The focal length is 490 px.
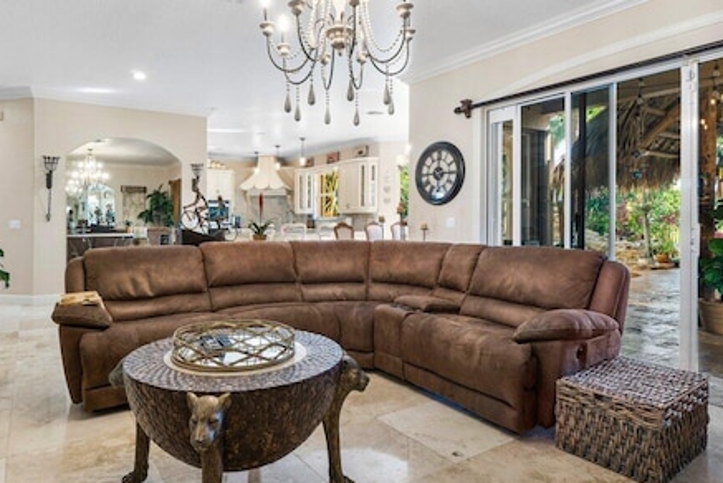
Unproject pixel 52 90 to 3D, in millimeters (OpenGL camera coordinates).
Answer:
(-3978, 1942, -5950)

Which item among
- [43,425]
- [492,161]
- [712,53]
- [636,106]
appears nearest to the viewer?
[43,425]

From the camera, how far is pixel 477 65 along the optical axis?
16.3 feet

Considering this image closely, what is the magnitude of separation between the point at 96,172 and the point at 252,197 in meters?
3.71

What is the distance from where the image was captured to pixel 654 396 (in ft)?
7.90

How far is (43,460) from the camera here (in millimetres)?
2313

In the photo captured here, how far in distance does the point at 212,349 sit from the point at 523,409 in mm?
1679

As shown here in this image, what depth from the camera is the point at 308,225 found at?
11.3 metres

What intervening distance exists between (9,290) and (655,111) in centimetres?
733

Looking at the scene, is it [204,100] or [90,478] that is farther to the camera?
[204,100]

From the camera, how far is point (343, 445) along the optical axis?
101 inches

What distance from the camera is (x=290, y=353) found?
203 cm

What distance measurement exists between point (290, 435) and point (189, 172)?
6.12m

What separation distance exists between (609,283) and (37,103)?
21.8 ft

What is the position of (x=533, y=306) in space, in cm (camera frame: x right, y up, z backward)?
(110, -42, -335)

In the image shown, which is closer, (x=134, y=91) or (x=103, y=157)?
(x=134, y=91)

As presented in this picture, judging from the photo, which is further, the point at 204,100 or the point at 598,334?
the point at 204,100

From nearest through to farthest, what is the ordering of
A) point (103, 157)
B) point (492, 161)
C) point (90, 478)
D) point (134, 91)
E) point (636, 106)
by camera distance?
point (90, 478), point (636, 106), point (492, 161), point (134, 91), point (103, 157)

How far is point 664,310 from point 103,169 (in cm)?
1034

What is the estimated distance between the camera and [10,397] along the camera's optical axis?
308 cm

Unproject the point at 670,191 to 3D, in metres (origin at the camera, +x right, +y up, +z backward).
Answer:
(2.26, 0.38, -3.85)

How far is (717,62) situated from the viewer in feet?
11.4

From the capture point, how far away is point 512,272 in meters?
3.53
